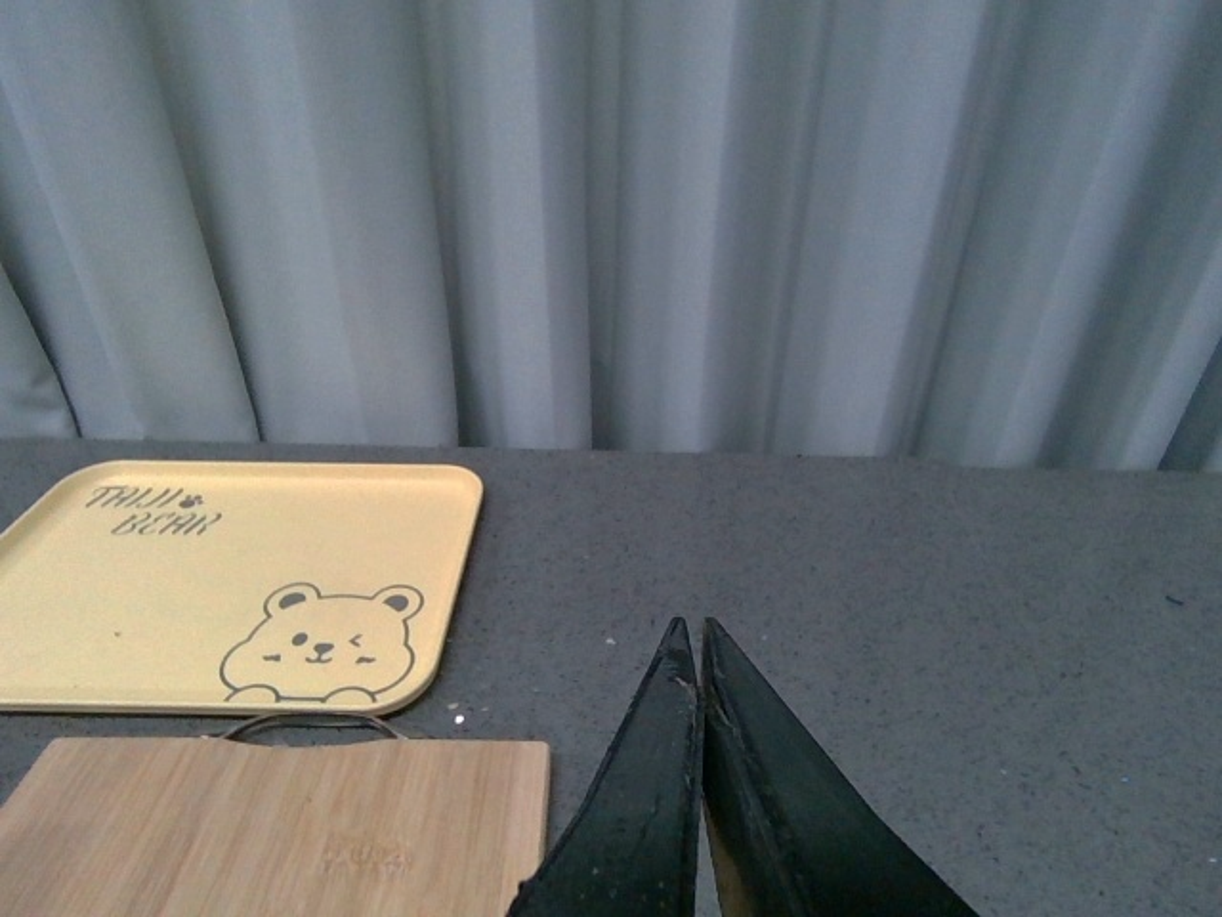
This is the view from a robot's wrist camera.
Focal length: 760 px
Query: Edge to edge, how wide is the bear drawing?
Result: 0.096 m
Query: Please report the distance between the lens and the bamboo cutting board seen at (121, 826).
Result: 0.323 m
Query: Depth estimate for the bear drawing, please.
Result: 0.427 m
